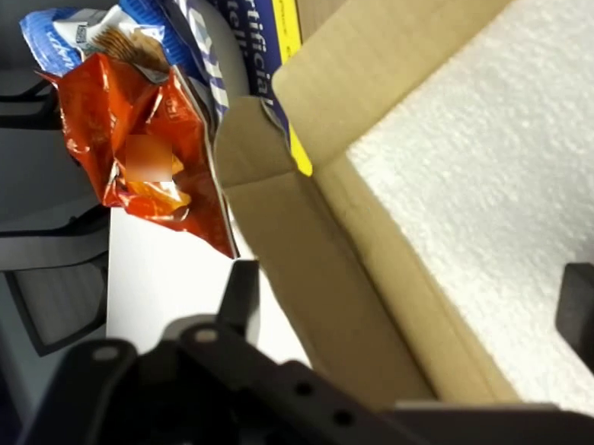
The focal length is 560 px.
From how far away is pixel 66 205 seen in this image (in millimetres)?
3016

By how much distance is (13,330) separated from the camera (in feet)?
8.98

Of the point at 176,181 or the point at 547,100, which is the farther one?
the point at 176,181

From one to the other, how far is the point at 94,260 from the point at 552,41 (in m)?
2.29

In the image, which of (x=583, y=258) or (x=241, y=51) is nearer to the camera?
(x=583, y=258)

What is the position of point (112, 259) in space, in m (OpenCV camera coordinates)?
(-0.480, 0.095, 1.458)

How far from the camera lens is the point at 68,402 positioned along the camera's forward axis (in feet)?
0.31

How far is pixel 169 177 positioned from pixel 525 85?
221 millimetres

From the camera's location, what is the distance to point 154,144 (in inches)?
13.54

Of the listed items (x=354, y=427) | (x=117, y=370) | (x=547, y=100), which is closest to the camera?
(x=354, y=427)

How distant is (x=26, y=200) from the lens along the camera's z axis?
2796 millimetres

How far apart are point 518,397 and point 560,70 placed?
0.371 feet

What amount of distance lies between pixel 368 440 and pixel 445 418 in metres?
0.02

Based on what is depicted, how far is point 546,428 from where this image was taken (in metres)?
0.09

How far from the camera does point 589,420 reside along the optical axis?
94 millimetres

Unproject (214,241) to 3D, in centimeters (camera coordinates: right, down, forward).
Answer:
(-5.4, 1.2, 36.7)

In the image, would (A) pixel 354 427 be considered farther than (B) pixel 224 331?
No

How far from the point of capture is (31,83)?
2.04 m

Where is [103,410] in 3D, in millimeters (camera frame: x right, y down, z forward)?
(-32, 31, 93)

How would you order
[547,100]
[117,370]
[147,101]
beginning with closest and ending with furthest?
[117,370] < [547,100] < [147,101]

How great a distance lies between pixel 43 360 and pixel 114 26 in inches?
107.93

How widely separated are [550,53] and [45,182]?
289.7cm

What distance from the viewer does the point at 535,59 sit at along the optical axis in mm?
175
